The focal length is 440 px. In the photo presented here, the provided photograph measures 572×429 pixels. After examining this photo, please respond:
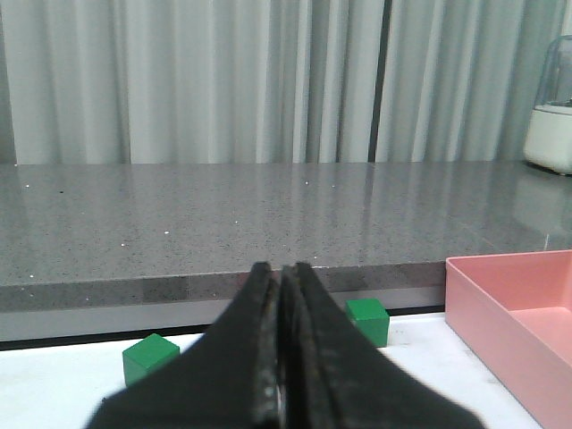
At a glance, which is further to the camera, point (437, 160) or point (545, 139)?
point (437, 160)

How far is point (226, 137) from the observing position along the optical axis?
122.3 cm

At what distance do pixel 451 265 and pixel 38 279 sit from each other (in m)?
0.569

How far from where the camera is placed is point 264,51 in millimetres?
1140

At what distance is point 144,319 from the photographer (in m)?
0.617

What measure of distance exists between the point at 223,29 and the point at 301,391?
1.149 m

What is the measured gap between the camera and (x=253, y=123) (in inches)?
48.01

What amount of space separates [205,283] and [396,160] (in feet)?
2.911

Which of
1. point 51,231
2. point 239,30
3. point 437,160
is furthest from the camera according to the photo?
point 437,160

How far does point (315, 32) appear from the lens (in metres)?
1.186

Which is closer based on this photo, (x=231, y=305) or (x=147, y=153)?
(x=231, y=305)

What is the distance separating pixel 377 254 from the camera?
68.8cm

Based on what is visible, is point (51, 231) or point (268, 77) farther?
point (268, 77)

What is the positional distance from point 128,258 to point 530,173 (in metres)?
1.095

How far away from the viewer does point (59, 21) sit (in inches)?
41.64

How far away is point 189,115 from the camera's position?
1201 mm

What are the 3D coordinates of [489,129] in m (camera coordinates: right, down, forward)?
(0.621, -0.201, 1.354)

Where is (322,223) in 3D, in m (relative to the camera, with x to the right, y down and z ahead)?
(0.065, 0.054, 0.807)

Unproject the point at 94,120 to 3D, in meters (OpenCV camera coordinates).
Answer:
(-0.492, -0.190, 1.130)

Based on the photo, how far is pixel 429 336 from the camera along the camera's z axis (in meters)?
0.642

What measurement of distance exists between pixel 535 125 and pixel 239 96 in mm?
844

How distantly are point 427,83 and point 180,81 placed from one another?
692 mm

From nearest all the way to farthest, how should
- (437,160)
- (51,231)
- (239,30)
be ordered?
(51,231) → (239,30) → (437,160)
